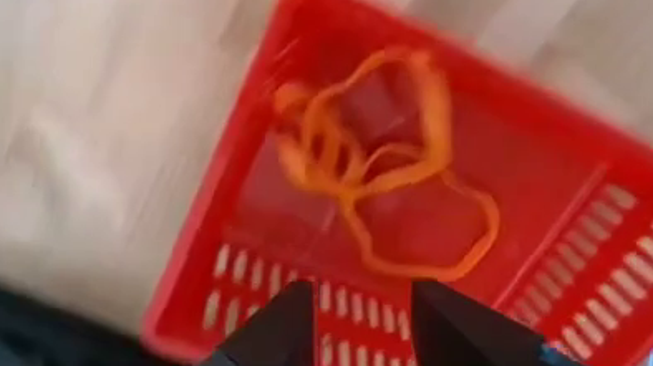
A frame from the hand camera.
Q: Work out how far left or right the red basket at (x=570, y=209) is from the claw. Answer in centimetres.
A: 9.1 to the right
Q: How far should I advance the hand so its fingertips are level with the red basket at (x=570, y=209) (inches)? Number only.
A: 3.9
